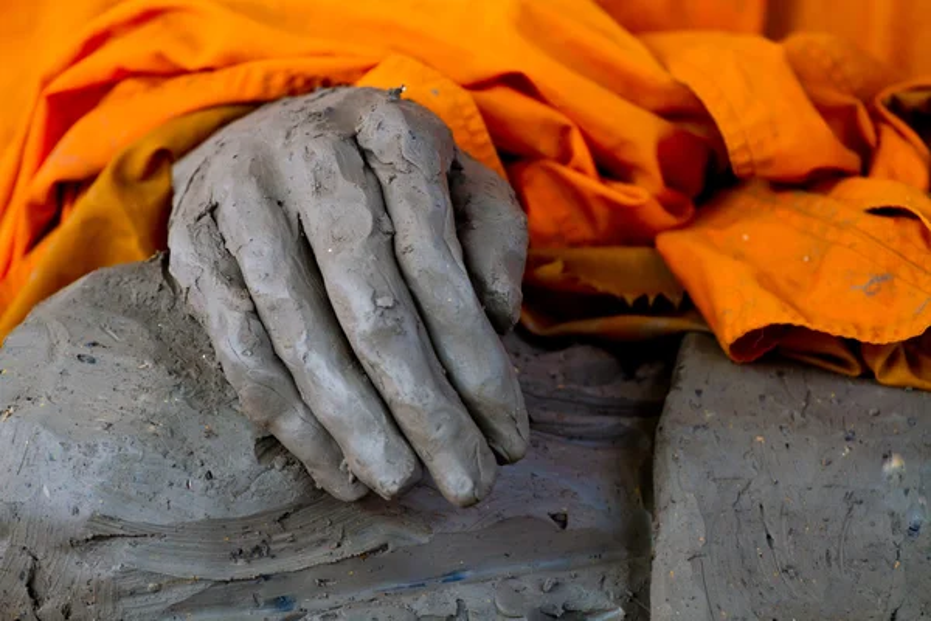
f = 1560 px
Q: Exceeds 0.054 m in width: the clay hand sculpture seen at (359, 291)? Return a boolean.
A: True
